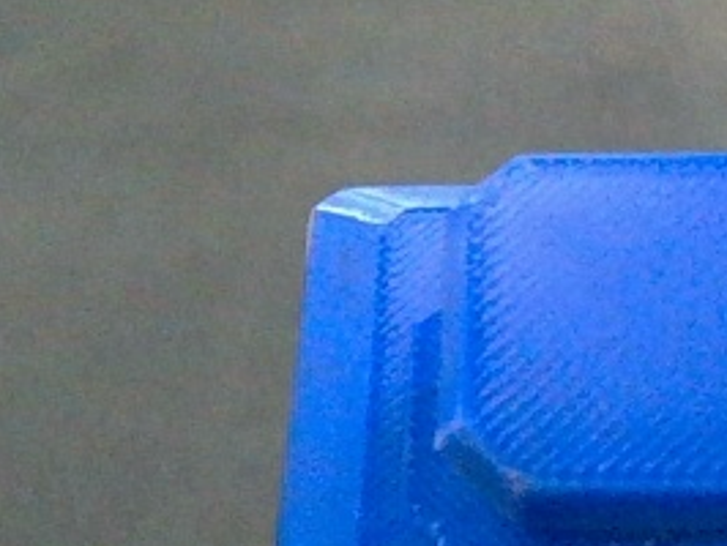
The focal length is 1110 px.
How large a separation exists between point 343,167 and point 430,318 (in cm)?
55.6

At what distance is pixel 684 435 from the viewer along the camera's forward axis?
6.1 cm

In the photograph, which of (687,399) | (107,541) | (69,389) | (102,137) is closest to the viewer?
(687,399)

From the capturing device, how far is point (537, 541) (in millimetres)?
63

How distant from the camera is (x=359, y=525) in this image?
6.5cm

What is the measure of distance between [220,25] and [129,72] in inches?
3.83

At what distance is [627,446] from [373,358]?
1.7 centimetres

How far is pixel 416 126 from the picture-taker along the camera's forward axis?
2.183 feet

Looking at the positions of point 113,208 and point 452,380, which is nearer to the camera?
point 452,380

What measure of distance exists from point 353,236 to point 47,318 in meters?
0.45

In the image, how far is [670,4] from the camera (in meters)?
0.86

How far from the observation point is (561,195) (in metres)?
0.07

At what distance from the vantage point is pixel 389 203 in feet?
0.26

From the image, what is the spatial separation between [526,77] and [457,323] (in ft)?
2.25

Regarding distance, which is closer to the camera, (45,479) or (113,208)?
(45,479)

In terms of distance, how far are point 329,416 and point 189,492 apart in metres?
0.35

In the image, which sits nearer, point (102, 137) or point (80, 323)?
point (80, 323)

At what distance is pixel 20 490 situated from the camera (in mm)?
410

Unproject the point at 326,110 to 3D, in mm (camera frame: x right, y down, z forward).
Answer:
(-21, -99, 689)

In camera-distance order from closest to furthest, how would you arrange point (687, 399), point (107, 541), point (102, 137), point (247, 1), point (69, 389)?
point (687, 399), point (107, 541), point (69, 389), point (102, 137), point (247, 1)

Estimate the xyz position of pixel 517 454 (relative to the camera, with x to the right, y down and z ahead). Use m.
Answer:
(0.009, 0.011, 0.064)

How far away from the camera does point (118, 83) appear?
723 millimetres

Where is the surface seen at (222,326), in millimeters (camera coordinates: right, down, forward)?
(-60, 24, 494)
